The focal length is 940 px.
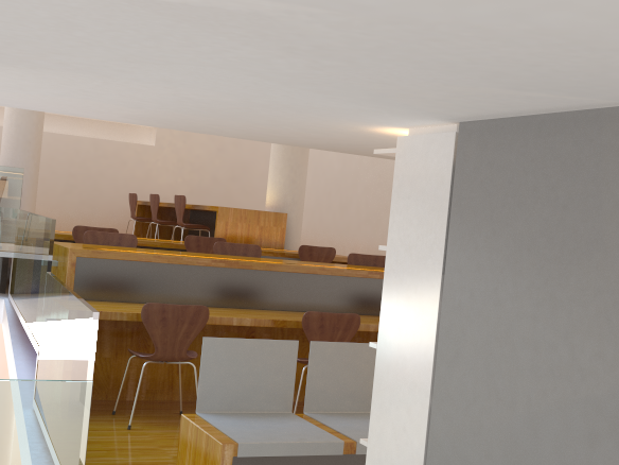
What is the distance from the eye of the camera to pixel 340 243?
1251 centimetres

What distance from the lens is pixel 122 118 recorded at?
3757 mm

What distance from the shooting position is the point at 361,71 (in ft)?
6.84

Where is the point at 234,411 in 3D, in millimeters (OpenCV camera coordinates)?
(-331, 790, 4171)

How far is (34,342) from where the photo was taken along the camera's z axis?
234 inches

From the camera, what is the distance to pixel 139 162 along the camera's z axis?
1281 cm

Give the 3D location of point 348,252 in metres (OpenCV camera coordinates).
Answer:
(0.51, 0.26, 12.30)

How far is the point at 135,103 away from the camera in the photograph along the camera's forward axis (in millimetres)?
3175

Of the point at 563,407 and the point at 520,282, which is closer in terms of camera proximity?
the point at 563,407

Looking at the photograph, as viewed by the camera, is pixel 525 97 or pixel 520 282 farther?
pixel 520 282

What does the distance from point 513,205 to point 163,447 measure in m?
2.86

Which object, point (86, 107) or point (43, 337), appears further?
point (43, 337)

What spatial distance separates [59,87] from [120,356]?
3.19 m

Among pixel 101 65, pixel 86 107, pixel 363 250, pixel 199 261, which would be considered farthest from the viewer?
pixel 363 250

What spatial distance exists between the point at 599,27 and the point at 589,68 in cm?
35

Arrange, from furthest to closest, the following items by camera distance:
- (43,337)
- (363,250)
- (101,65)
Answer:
(363,250)
(43,337)
(101,65)

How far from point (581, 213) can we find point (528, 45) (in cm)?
77

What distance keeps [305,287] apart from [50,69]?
4.02 meters

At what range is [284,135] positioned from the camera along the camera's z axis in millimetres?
3796

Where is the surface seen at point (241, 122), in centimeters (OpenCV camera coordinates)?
(-25, -40, 346)

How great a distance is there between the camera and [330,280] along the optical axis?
6.50 m

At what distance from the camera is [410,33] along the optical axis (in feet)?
5.37

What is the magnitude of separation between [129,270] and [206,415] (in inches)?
80.5
